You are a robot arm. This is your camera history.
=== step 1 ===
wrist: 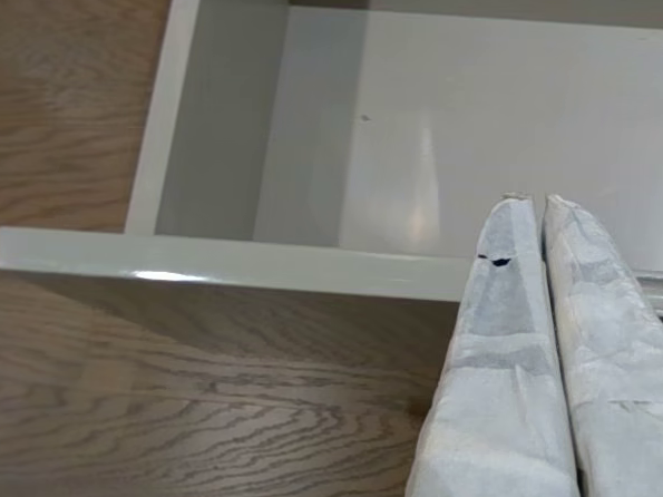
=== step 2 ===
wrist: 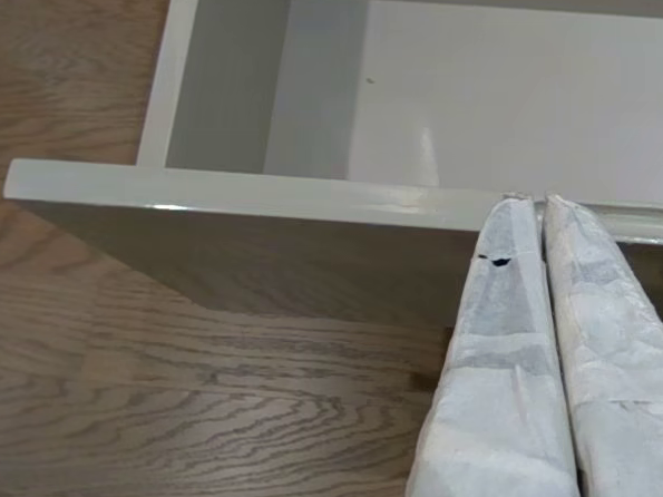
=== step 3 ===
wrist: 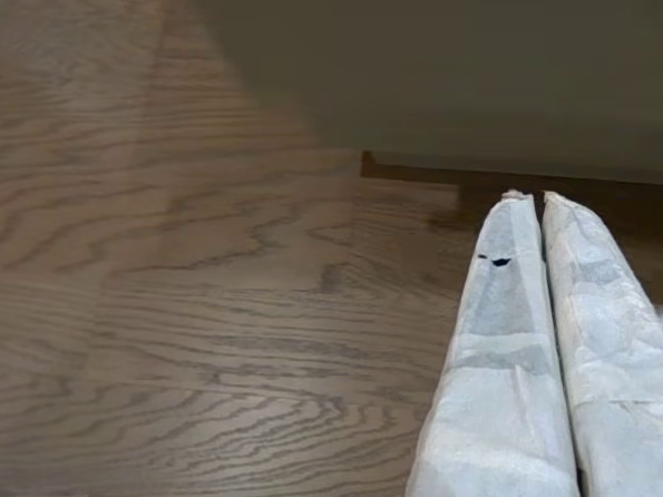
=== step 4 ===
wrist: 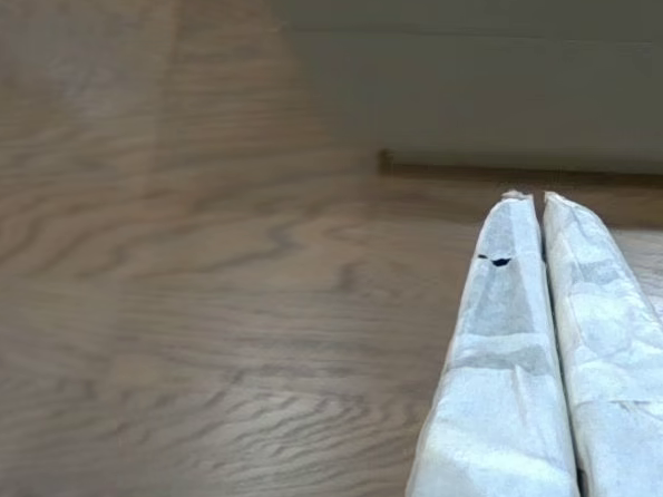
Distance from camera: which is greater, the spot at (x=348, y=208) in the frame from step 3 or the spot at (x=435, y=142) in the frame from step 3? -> the spot at (x=348, y=208) in the frame from step 3
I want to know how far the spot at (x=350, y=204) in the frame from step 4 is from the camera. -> ~98.3 centimetres
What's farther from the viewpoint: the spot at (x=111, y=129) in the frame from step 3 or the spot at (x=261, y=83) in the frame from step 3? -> the spot at (x=111, y=129) in the frame from step 3
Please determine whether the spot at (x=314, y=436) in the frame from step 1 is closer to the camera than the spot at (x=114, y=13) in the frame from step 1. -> yes
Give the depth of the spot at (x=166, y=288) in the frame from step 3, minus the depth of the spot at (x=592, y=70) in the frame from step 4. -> 34.3 centimetres
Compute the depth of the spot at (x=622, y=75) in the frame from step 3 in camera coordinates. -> ~63.4 centimetres
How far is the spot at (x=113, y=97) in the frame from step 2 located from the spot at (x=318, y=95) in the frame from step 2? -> ~59.6 centimetres
